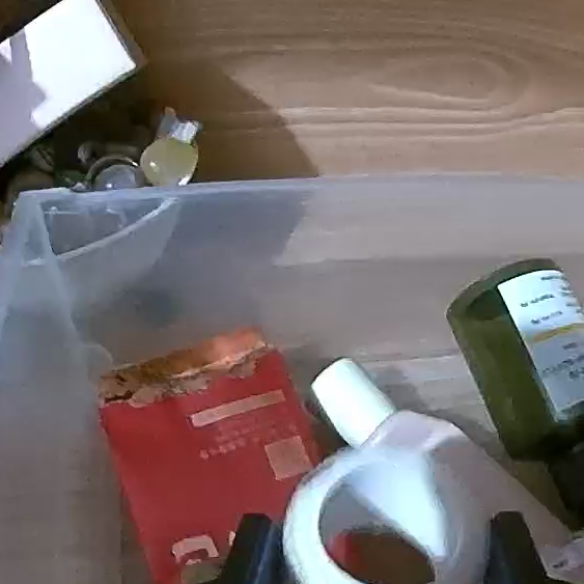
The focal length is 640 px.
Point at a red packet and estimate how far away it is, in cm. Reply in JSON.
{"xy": [199, 448], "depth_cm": 16.4}
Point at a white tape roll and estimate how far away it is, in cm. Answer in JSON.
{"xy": [376, 562], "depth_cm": 12.0}
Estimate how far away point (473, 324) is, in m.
0.189
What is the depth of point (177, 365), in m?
0.178
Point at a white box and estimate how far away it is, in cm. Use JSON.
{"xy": [23, 85], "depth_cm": 16.0}
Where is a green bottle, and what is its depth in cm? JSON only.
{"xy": [541, 344], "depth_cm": 17.8}
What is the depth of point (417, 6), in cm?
24.6
